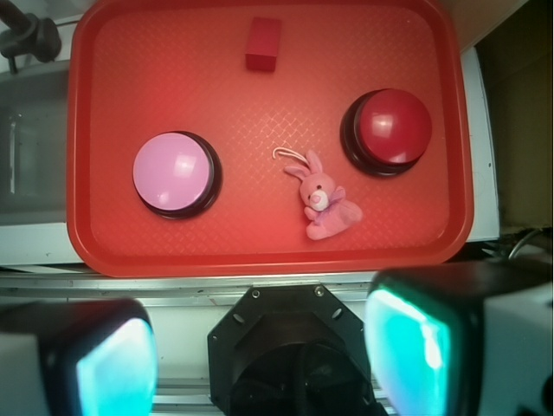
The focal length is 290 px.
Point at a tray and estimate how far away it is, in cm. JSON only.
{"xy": [113, 252], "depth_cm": 29.0}
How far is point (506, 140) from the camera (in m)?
0.30
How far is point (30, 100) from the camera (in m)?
0.30
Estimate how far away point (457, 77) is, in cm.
29.6
